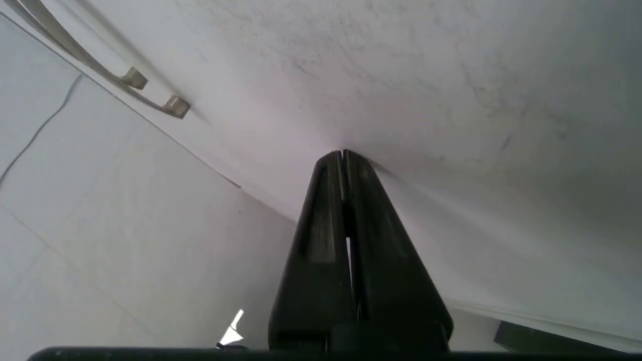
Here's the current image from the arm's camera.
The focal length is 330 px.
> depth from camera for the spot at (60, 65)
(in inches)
about 44.5 inches
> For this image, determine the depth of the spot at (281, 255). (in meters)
about 0.872 meters
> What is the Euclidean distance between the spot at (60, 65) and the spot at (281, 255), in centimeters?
about 103.9 centimeters
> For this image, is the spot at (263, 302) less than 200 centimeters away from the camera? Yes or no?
yes
